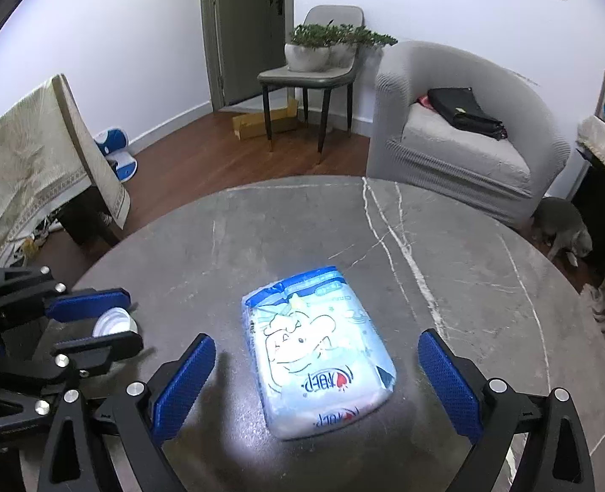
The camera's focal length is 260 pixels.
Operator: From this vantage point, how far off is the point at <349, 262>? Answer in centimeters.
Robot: 16.1 centimeters or so.
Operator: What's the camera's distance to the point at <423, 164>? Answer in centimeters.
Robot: Estimated at 76.4 centimeters.
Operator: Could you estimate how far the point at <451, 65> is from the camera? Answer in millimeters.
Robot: The depth is 826 millimeters.
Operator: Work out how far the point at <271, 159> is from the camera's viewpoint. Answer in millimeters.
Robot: Around 1287 millimeters.
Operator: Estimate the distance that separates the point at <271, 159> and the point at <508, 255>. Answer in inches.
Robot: It's about 49.5 inches.
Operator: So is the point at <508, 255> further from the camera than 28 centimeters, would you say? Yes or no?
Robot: No
